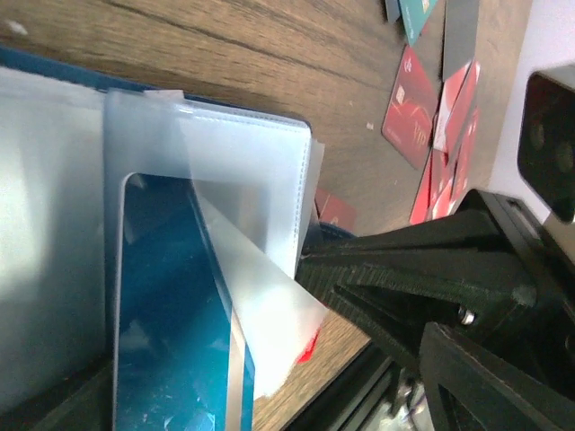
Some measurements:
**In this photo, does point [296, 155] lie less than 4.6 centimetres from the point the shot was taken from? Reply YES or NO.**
NO

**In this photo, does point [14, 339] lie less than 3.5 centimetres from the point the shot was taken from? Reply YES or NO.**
NO

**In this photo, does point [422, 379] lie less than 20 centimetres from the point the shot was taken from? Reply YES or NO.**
YES

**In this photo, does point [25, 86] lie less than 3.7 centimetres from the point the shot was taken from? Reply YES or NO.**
NO

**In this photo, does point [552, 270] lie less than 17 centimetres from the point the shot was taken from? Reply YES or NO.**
YES

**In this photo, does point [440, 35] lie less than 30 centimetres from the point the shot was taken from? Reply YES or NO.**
YES

